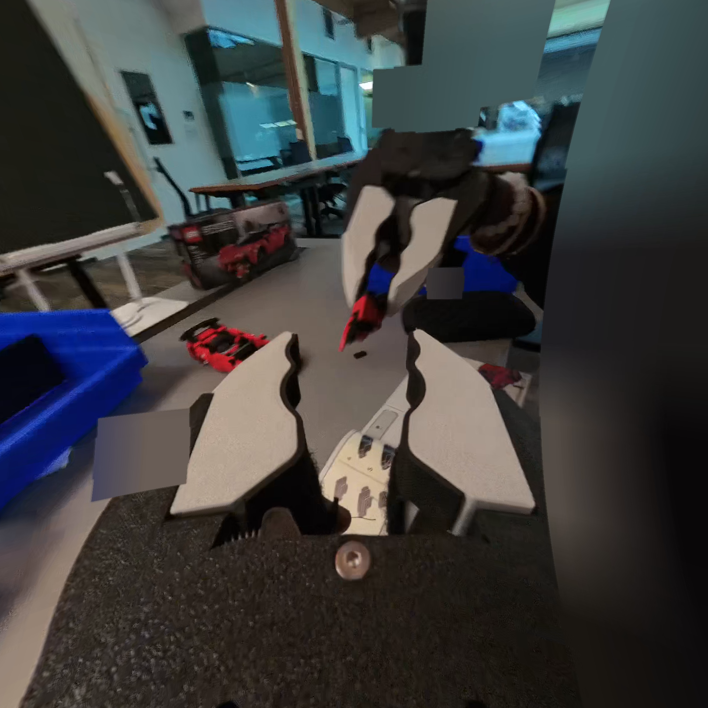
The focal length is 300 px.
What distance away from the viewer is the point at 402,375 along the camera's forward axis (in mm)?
367

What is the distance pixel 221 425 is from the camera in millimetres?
81

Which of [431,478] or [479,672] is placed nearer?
[479,672]

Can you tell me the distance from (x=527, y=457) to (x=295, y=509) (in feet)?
0.685

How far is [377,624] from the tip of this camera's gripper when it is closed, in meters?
0.112

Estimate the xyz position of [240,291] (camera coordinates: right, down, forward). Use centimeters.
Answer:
(-25.2, -13.9, 65.9)

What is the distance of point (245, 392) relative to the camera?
3.63 inches

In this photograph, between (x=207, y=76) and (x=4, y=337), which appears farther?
(x=207, y=76)

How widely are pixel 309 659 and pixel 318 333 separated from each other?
440 millimetres

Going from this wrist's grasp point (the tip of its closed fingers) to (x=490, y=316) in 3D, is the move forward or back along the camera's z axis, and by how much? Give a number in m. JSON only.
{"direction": "forward", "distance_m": 0.274}

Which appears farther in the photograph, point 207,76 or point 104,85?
point 207,76

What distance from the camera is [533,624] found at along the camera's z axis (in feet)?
0.140

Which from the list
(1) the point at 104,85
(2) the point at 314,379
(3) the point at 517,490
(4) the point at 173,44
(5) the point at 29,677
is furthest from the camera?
(4) the point at 173,44

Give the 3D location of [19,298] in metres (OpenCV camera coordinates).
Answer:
(-3.290, -0.550, 2.924)

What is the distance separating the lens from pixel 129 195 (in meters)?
0.538

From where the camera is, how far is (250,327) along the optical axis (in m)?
0.512

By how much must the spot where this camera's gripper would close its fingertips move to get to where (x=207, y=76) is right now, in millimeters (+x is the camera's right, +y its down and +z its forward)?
(-2222, -4182, 4347)

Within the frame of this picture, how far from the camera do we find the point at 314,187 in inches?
131.41

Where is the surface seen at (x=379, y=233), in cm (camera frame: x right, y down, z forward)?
(1.9, -8.8, 21.7)

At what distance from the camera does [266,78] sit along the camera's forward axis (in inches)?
188.53

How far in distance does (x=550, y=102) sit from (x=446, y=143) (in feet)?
21.720

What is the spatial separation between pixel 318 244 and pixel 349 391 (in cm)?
68.2

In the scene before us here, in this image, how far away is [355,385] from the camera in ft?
1.185

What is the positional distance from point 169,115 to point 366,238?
5.944m

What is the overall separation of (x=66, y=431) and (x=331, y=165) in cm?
337.3

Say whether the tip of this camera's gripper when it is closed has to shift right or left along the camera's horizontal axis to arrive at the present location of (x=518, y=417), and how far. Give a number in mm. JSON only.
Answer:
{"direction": "right", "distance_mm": 46}

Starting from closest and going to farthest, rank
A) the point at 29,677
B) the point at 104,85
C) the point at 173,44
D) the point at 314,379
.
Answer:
the point at 29,677, the point at 314,379, the point at 104,85, the point at 173,44
